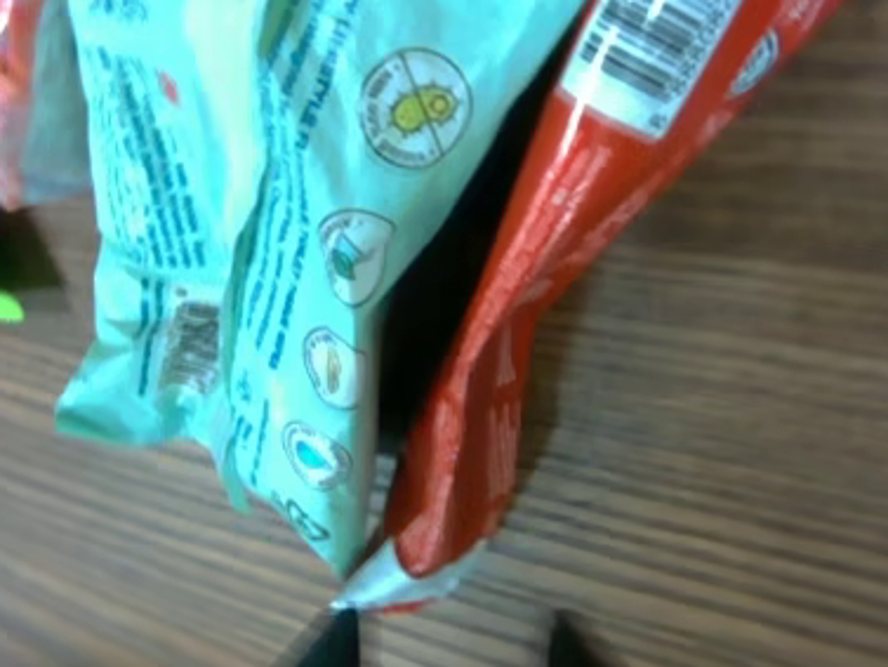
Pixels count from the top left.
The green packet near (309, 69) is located 7.0 centimeters from the end effector's fingertips.
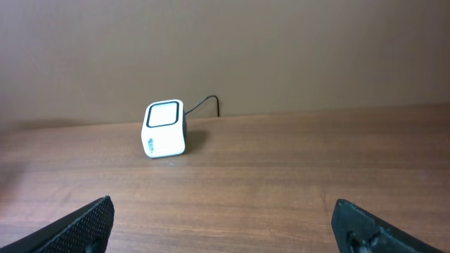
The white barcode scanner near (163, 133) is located 40.0 centimeters from the end effector's fingertips.
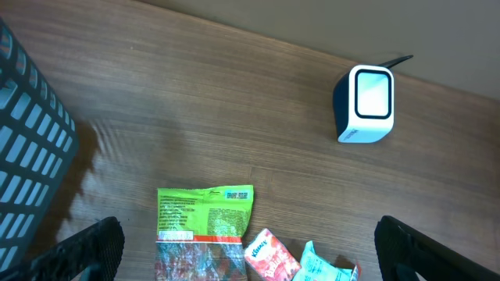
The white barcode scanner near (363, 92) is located 40.3 centimeters from the end effector's fingertips.
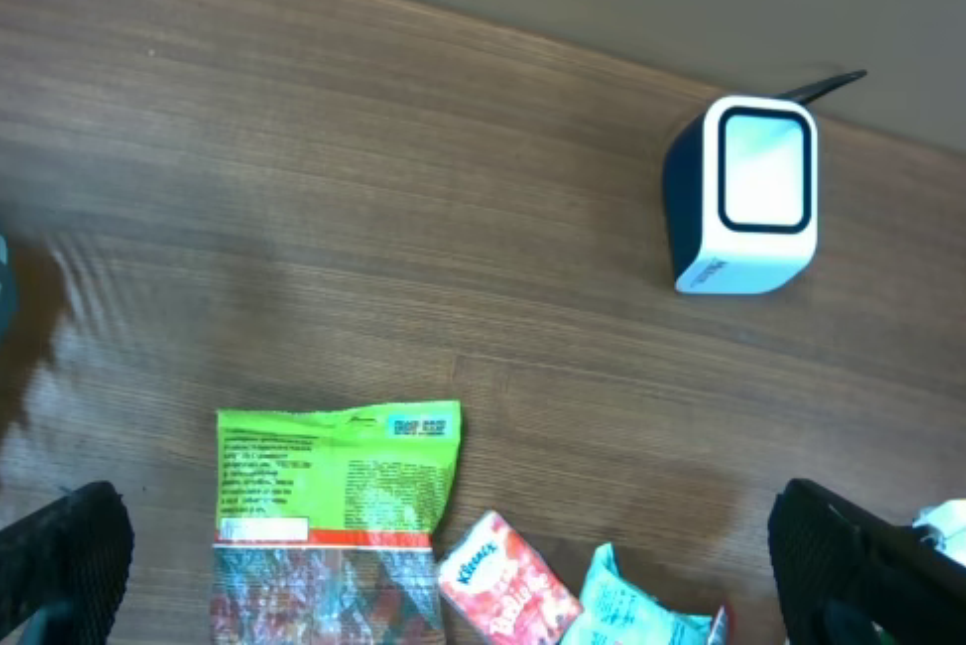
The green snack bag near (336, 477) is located 28.5 centimeters from the end effector's fingertips.
